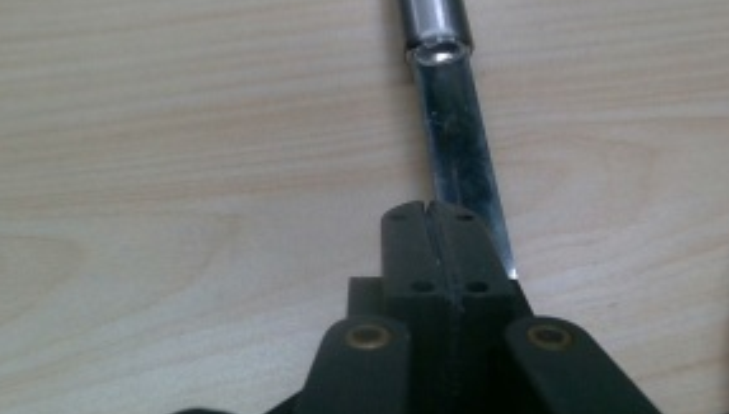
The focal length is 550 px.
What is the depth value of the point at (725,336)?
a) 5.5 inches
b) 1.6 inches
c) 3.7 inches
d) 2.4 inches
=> a
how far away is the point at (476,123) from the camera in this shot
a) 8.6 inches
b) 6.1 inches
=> b
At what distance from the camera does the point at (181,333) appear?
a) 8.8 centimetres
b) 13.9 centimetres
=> b
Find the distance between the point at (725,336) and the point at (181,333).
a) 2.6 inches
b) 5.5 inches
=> b
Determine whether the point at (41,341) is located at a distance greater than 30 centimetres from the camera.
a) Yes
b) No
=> b
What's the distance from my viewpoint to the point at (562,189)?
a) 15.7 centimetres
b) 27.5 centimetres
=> a
